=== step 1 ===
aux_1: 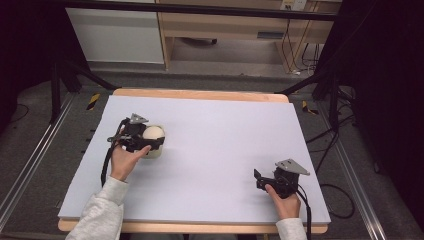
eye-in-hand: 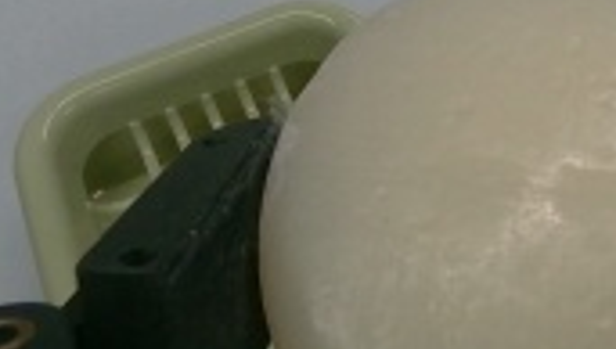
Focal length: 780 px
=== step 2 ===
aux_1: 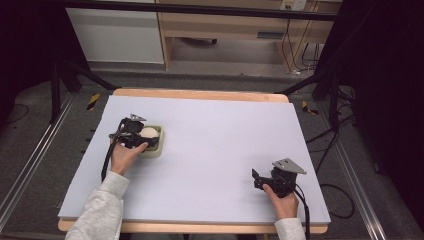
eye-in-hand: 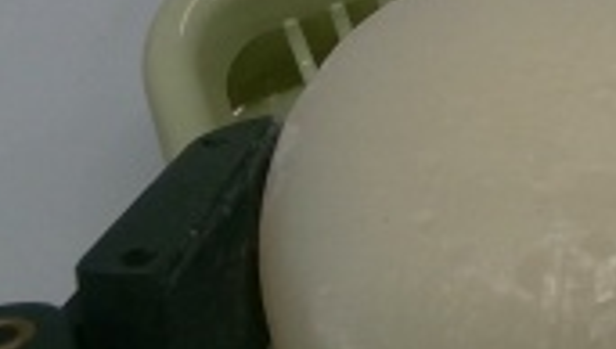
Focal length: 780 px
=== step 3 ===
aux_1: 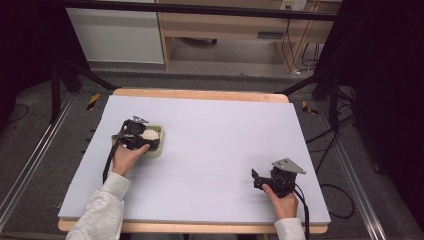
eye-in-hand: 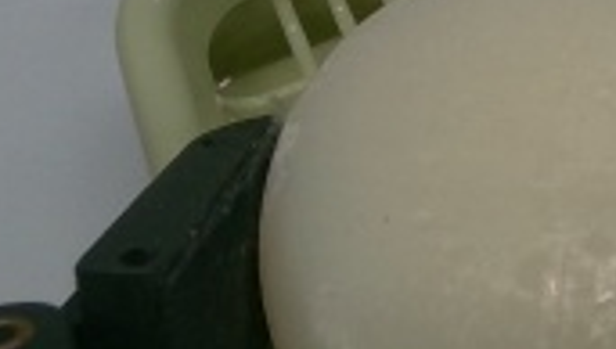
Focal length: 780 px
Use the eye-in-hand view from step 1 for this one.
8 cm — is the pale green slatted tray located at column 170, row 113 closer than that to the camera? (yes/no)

No.

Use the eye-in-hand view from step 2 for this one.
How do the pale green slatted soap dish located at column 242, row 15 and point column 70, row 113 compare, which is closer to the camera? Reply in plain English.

The pale green slatted soap dish located at column 242, row 15 is nearer.

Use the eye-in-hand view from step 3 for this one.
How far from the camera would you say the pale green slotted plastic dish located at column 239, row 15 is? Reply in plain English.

13.3 cm from the camera.

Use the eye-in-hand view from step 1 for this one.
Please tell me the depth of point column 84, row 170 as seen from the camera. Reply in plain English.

Somewhere near 19.2 cm.

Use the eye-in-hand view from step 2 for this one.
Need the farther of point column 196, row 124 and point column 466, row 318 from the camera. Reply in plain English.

It would be point column 196, row 124.

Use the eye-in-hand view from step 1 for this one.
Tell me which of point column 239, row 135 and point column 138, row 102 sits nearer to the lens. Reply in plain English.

Point column 239, row 135 is closest.

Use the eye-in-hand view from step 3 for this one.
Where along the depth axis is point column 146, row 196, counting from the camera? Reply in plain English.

8.4 cm.

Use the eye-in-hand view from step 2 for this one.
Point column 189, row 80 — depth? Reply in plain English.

12.9 cm.

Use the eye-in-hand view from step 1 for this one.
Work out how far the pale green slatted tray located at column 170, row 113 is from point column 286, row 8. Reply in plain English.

About 3.7 cm, straight-line.

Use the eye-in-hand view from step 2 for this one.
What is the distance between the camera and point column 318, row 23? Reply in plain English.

Roughly 14.2 cm.

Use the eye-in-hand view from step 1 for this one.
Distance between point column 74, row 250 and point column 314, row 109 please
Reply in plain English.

It comes to 10.0 cm.

